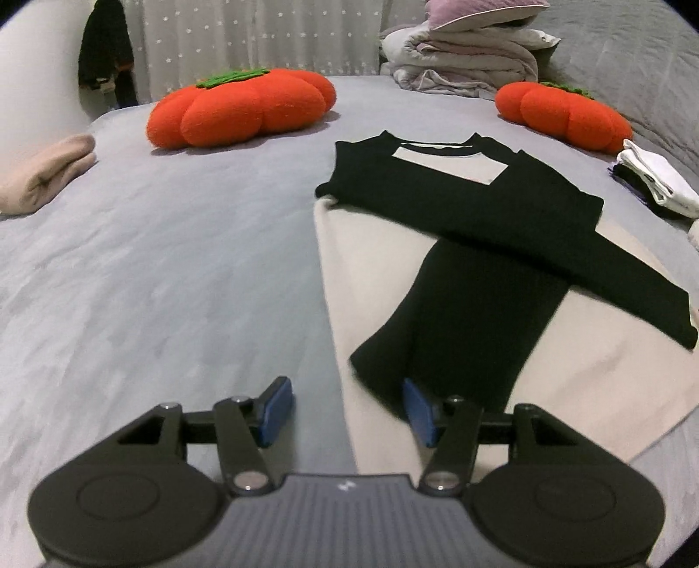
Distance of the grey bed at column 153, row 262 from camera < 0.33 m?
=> Yes.
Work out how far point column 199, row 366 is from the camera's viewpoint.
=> 0.173 m.
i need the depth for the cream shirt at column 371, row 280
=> 0.223 m.
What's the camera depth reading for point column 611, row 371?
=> 0.162 m.
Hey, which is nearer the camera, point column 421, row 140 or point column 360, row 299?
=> Point column 360, row 299.
